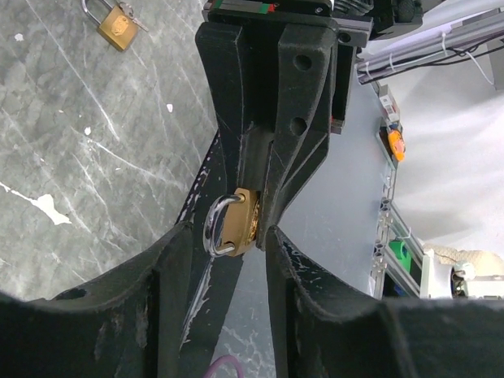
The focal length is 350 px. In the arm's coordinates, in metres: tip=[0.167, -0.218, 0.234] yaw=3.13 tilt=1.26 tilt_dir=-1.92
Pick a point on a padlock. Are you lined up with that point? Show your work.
Padlock: pixel (118, 28)
Where the gripper would land if lowered vertically: (47, 246)
Error right in the image ≈ 0.032 m
Error up in the image ≈ 0.225 m
Image right, in the arm's axes = (cos(yaw), sin(yaw)) = (cos(3.13), sin(3.13)) = (-1.000, 0.012)
Image up, in the arm's axes = (-sin(yaw), cos(yaw)) = (-0.012, -1.000)
Move = error right * image right + error up * image up = 0.032 * (-1.000, 0.012) + 0.225 * (-0.012, -1.000) = (-0.035, -0.225) m
Goal = tip + move = (0.167, -0.218) + (-0.035, -0.225) = (0.132, -0.443) m
Length of the move = sqrt((-0.035)^2 + (-0.225)^2) = 0.228 m
Lined up (within 0.02 m)? 0.228 >= 0.02, so no
